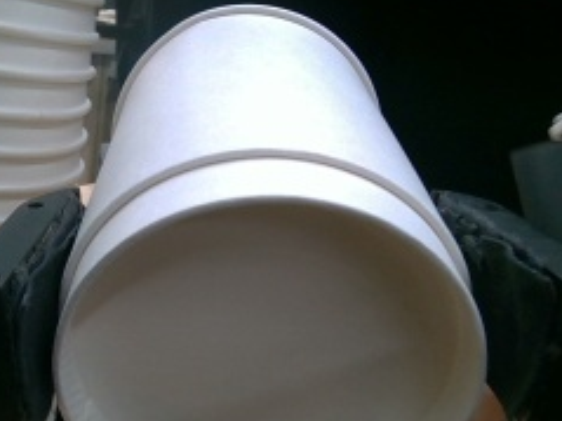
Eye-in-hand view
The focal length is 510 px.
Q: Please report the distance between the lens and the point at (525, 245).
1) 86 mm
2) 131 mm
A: 1
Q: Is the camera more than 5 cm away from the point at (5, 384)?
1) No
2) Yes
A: 2
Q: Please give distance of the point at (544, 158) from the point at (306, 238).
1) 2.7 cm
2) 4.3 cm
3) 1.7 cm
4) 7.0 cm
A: 4
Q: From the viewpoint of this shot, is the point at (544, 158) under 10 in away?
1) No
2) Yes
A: 2
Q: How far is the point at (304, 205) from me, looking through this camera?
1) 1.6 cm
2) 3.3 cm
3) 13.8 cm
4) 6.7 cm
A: 4
